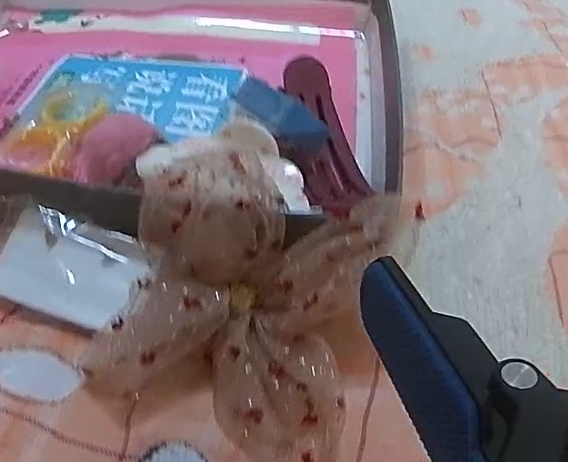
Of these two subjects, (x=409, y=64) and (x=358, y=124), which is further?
(x=409, y=64)

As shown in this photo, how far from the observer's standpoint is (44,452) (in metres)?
0.146

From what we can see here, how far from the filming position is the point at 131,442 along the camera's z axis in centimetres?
15.4

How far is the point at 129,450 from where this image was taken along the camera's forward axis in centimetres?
15.2

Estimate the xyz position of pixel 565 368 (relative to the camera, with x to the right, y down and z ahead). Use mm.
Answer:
(104, 54, 172)

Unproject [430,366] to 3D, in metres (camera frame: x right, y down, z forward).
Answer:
(0.026, 0.025, 0.091)

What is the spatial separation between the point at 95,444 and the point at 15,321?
0.198ft

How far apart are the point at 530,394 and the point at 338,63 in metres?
0.275

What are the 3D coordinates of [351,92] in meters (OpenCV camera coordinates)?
(0.040, -0.077, 0.299)

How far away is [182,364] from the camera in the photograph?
0.170 metres

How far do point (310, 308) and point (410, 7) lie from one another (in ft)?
0.979

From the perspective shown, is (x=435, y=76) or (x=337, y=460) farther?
(x=435, y=76)

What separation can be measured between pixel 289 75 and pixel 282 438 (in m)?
0.181

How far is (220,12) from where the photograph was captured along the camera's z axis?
1.154ft

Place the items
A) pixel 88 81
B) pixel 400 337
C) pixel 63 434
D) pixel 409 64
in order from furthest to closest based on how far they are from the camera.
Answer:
pixel 409 64
pixel 88 81
pixel 63 434
pixel 400 337

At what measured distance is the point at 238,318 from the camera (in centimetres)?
17.0

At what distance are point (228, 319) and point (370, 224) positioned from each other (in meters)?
0.054

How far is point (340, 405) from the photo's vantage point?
15.5cm

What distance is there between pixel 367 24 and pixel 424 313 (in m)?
0.289

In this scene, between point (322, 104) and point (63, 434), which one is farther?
point (322, 104)

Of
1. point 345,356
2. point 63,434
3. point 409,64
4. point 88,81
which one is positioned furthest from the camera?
point 409,64

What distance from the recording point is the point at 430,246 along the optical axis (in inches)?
8.67

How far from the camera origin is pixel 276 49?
0.328m
